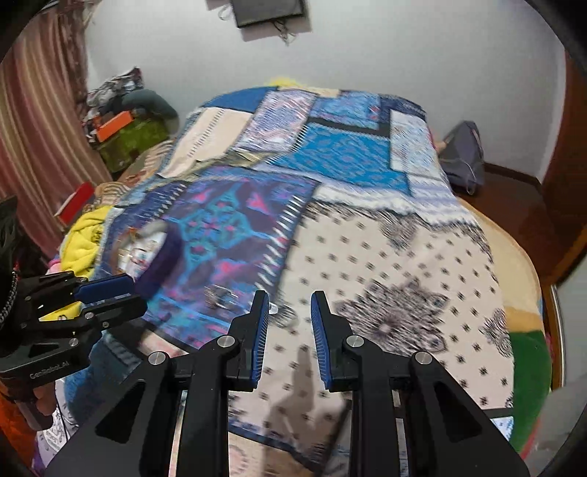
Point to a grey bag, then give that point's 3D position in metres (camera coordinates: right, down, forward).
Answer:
(462, 154), at (0.992, -0.495, 0.914)

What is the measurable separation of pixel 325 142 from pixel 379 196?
0.927ft

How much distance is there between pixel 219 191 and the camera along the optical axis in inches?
11.74

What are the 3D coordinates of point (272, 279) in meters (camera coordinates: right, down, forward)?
(-0.013, 0.036, 0.223)

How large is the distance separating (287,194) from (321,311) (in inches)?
8.09

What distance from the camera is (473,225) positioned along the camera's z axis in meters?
0.198

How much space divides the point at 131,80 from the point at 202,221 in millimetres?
1728

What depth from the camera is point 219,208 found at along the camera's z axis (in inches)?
10.86

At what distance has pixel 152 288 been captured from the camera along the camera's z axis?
0.220 metres

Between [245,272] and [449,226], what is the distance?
0.230m

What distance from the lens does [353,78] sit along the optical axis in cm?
101.7

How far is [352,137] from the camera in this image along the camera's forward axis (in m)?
0.504

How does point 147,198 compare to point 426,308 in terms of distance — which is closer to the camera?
point 426,308

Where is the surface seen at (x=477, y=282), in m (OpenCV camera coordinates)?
(0.166, 0.035, 0.143)

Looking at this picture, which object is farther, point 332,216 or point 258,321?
point 332,216

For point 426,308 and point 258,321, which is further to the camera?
point 426,308

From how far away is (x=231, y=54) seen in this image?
1.021 meters

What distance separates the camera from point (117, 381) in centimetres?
14.6
